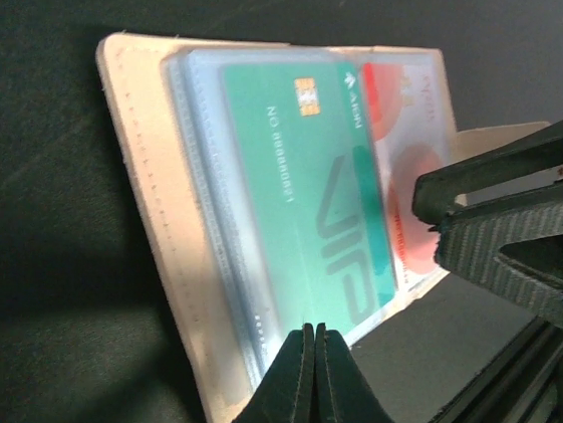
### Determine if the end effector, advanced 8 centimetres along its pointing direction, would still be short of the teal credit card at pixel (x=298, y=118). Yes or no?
no

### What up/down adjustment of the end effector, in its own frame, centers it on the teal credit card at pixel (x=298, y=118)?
4.7 centimetres up

